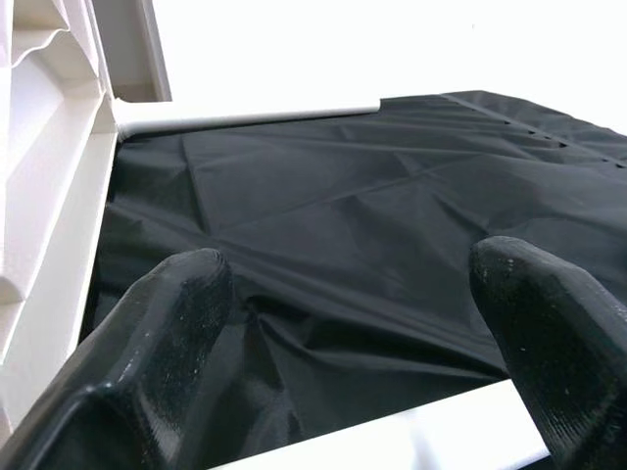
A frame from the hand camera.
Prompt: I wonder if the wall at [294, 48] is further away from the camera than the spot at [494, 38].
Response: No.

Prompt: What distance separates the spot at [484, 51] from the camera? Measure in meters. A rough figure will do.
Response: 0.75 m.

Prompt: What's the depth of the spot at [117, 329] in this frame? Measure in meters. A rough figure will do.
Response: 0.06 m.

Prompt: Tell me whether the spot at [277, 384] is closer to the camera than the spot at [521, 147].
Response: Yes.

